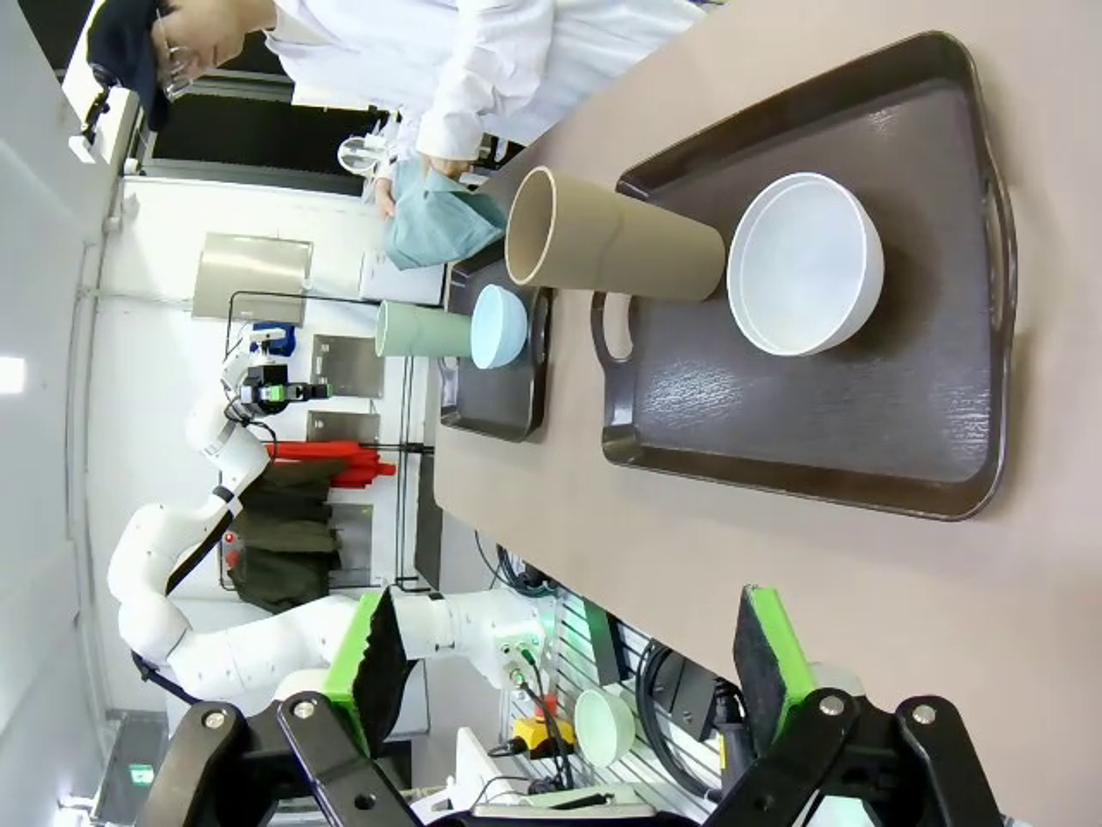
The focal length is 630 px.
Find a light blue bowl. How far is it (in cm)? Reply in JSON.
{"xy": [500, 323], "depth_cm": 78.3}
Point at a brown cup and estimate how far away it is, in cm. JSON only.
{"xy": [582, 236], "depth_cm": 41.3}
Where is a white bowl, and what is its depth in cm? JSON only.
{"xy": [804, 262], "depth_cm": 39.2}
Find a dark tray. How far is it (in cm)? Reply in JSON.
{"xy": [889, 421], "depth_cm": 34.5}
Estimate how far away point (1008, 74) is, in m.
0.252
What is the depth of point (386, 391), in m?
4.473
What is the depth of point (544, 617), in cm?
104.7
